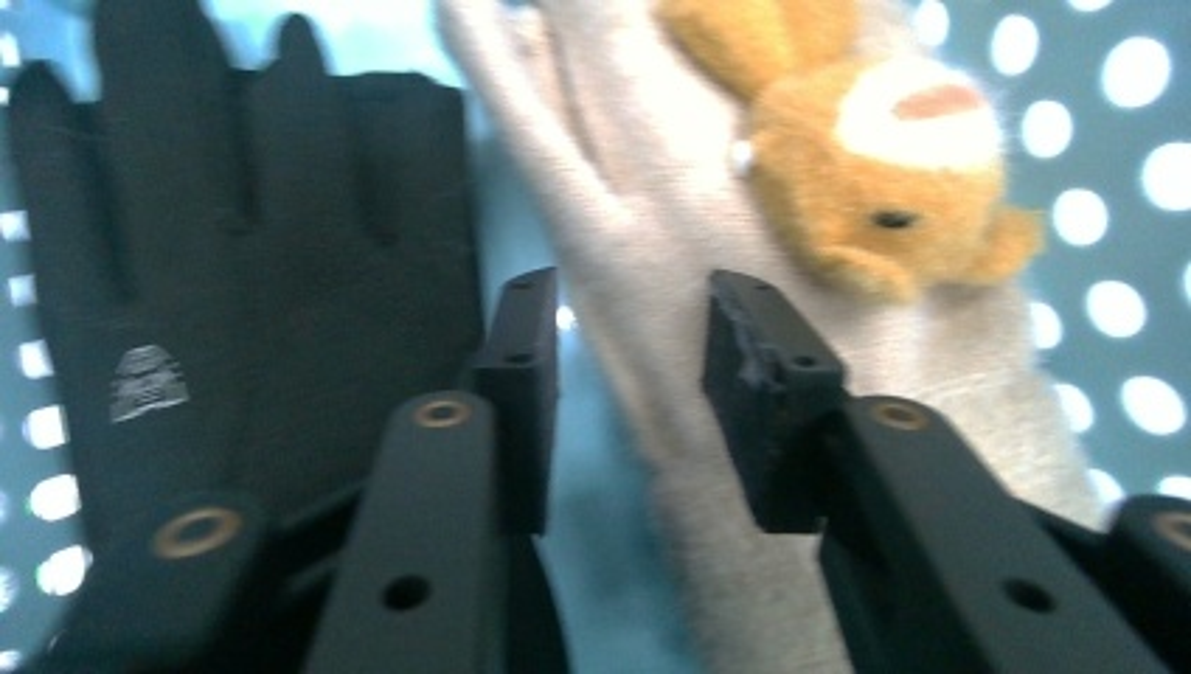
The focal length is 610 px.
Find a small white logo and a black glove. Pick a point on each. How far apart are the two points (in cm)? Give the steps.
Small white logo: pixel (147, 386), depth: about 11.7 cm
Black glove: pixel (245, 200), depth: about 12.2 cm
Offset across the image: about 4.0 cm
Depth offset = 12.2 - 11.7 = 0.5 cm
Total distance = sqrt(offset across the image^2 + depth offset^2) = sqrt(4.0^2 + 0.5^2) = 4.0 cm
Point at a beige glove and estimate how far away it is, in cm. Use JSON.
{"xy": [619, 122], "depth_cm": 11.3}
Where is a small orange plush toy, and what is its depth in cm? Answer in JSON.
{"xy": [874, 130], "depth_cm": 8.8}
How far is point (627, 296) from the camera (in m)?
0.113
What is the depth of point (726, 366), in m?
0.090
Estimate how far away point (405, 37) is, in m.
0.150
